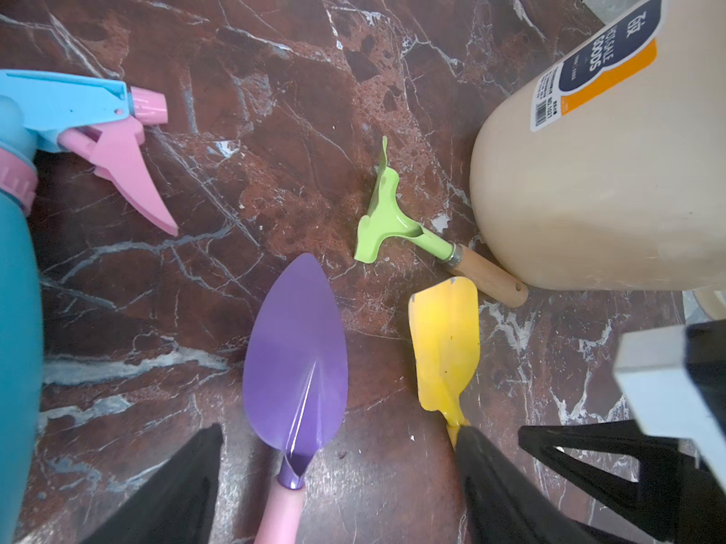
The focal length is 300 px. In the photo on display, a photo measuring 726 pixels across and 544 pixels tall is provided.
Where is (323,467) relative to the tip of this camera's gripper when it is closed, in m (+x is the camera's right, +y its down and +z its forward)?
(-0.016, 0.062, 0.090)

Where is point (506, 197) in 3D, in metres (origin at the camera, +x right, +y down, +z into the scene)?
(0.109, -0.054, 0.246)

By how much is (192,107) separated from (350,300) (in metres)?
0.143

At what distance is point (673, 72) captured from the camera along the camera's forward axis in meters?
0.161

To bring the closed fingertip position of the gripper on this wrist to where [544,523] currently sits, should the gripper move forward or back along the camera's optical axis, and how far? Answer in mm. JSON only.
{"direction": "back", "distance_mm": 33}

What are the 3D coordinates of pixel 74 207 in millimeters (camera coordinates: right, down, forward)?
(-134, -28, 130)

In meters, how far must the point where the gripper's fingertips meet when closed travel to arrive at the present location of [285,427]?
0.063

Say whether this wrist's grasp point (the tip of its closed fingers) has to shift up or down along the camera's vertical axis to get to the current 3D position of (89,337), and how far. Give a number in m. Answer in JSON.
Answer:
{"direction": "up", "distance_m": 0.022}

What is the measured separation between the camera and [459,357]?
0.807 ft

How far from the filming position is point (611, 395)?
15.41 inches

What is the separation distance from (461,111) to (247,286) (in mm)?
249

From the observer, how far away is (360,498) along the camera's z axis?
0.196 meters

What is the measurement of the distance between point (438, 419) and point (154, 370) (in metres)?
0.195

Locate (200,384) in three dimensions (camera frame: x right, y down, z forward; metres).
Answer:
(-0.085, 0.055, 0.153)

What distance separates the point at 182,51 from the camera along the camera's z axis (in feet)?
0.534

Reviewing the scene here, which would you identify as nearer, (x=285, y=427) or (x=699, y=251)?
(x=285, y=427)

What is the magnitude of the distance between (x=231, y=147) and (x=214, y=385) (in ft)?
0.415

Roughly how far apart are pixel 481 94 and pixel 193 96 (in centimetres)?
26.8

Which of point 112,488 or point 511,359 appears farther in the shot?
point 511,359

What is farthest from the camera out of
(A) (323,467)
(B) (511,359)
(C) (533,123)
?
(B) (511,359)

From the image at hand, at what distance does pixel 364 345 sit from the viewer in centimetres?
20.9

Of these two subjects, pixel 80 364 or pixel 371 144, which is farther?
pixel 371 144

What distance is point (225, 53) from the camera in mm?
176

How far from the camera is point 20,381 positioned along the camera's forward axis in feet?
0.305

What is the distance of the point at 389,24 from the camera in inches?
9.97

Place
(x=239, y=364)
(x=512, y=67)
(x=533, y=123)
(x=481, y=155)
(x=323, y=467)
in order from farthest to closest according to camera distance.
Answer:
(x=512, y=67) → (x=481, y=155) → (x=533, y=123) → (x=323, y=467) → (x=239, y=364)

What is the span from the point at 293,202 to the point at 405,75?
0.153 meters
